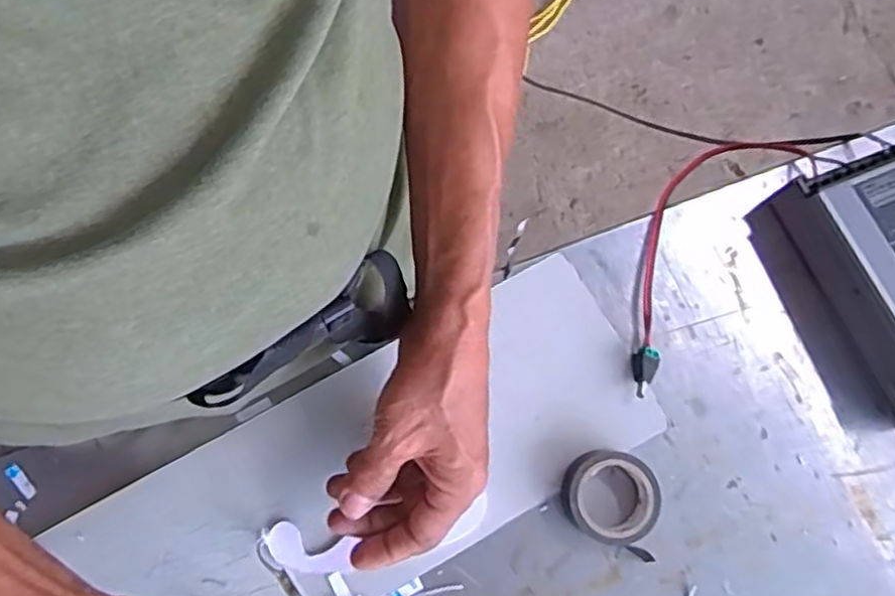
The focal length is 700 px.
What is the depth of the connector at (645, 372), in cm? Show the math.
Opposite edges: (658, 352), (636, 395)
Real span: about 3.3 cm
Span in the image = sqrt((658 - 636)^2 + (395 - 352)^2) = 48 px
Depth = focal length * real span / span in the image = 700 * 3.3 / 48 = 48.1 cm
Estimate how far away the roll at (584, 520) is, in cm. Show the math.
Opposite edges: (580, 455), (654, 561)
Real span: about 8.2 cm
Span in the image = sqrt((654 - 580)^2 + (561 - 455)^2) = 129 px
Depth = focal length * real span / span in the image = 700 * 8.2 / 129 = 44.5 cm
